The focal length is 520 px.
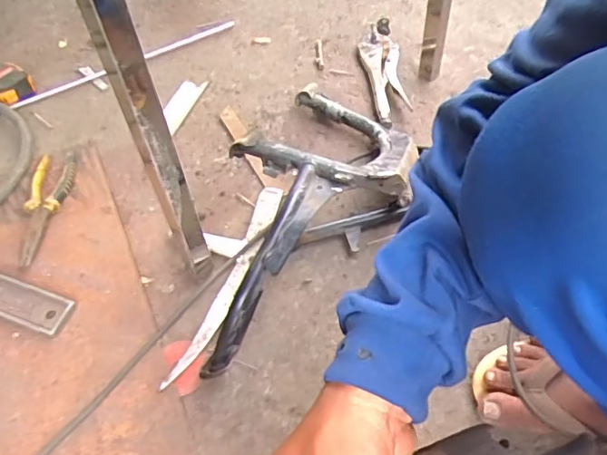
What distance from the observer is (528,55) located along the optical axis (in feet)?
0.916

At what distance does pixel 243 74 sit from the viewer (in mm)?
838

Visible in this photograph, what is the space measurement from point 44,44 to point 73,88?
0.142m

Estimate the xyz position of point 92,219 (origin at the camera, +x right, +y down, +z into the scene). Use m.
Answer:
(-0.272, -0.010, 0.664)

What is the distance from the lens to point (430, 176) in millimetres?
306

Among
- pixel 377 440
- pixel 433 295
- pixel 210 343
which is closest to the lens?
pixel 377 440

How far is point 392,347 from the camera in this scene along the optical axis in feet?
0.863

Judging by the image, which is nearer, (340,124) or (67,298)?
(67,298)

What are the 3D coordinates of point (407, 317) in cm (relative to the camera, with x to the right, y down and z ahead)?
(5.4, 4.6, 26.5)

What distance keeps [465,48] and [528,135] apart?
0.722 metres

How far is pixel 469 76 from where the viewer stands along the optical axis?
79.8 cm

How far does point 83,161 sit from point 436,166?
57.1cm

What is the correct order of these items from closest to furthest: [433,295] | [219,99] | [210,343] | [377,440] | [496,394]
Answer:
[377,440]
[433,295]
[496,394]
[210,343]
[219,99]

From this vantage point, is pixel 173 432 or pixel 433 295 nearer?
pixel 433 295

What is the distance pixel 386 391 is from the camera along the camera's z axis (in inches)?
10.17

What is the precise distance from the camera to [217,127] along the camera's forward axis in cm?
76.3

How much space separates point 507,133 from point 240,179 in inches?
21.02

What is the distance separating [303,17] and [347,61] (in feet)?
0.429

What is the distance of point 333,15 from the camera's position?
91.9 cm

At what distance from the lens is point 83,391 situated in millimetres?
538

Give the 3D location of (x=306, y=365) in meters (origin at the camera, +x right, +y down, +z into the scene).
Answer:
(0.003, 0.147, 0.550)

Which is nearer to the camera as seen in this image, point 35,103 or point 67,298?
point 67,298

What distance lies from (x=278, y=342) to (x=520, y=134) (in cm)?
42.0
